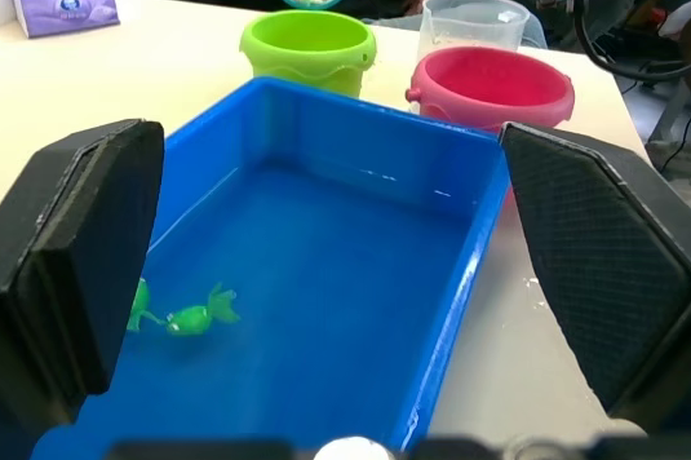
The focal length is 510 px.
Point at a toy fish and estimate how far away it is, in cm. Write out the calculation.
Location: (193, 319)
Opposite edges: (166, 323), (231, 301)
Apparent size = √((231 − 166)² + (323 − 301)²) = 69 px
True size ≈ 3.7 cm
Distance = focal length × true size ÷ apparent size = 510 × 3.7 ÷ 69 = 27.3 cm
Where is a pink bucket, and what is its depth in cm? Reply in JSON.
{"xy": [477, 87], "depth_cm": 40.0}
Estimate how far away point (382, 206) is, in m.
0.36
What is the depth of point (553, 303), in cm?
8.1
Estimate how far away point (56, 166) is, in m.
0.07
